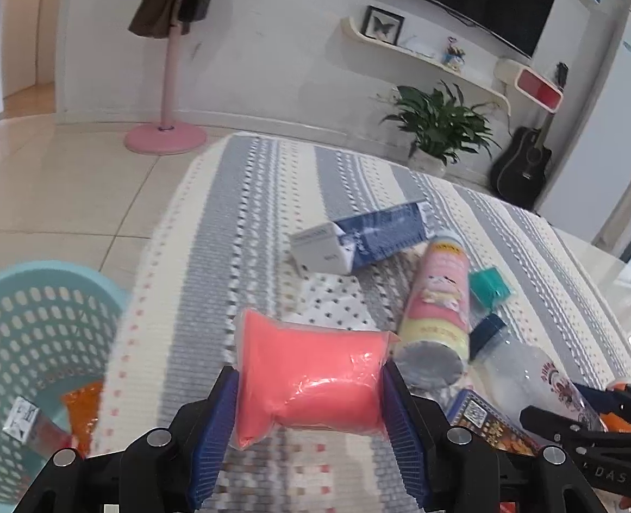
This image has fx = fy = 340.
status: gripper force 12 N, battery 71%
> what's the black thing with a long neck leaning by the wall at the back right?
It's a black guitar.
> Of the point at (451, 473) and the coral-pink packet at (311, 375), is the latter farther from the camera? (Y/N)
Y
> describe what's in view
A black two-finger gripper holds a shiny coral-pink packet over a cloth strewn with packaging and bottles, with a teal basket on the left and a potted plant and guitar in the background.
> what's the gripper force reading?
12 N
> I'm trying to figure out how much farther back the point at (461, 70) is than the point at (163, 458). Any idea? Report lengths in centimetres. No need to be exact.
136
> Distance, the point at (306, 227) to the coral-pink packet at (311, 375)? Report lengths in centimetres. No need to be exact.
22
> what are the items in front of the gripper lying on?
They're on a striped, patterned cloth in grey and off-white.
